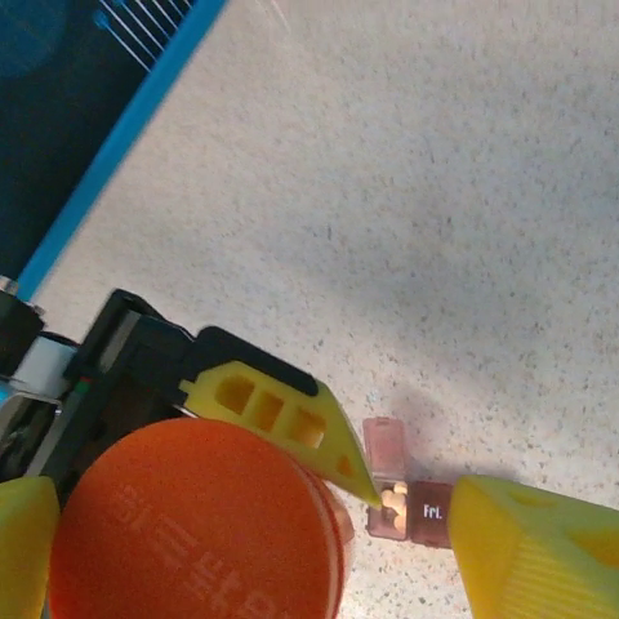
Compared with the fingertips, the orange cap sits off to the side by 0.010m to the left.
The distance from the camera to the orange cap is 0.081m.
